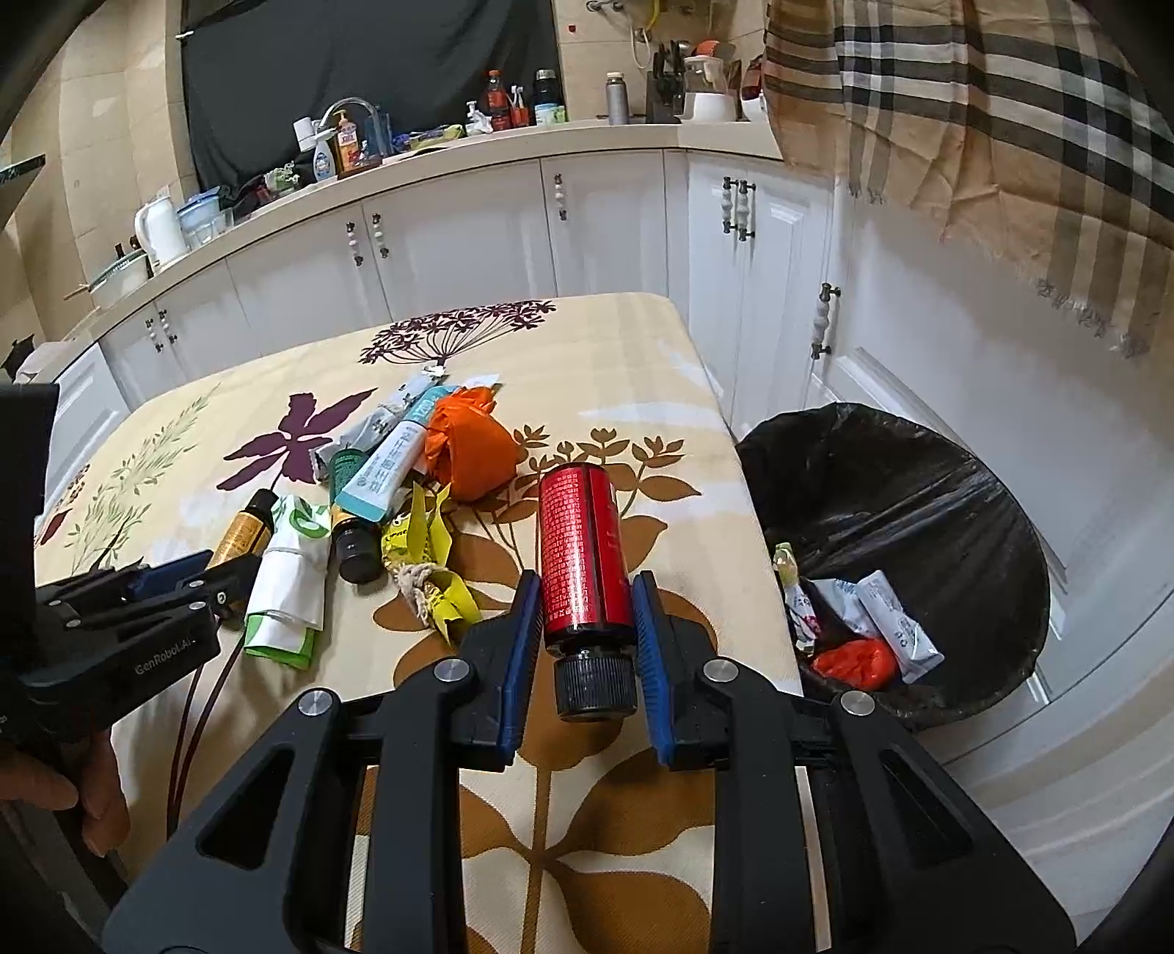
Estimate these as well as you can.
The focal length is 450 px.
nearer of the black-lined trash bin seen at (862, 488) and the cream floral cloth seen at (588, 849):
the cream floral cloth
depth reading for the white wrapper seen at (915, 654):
10.5 in
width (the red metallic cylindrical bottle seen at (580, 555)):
0.8 in
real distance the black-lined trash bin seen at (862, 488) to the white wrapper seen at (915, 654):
6.3 in
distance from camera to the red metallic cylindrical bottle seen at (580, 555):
4.4 in
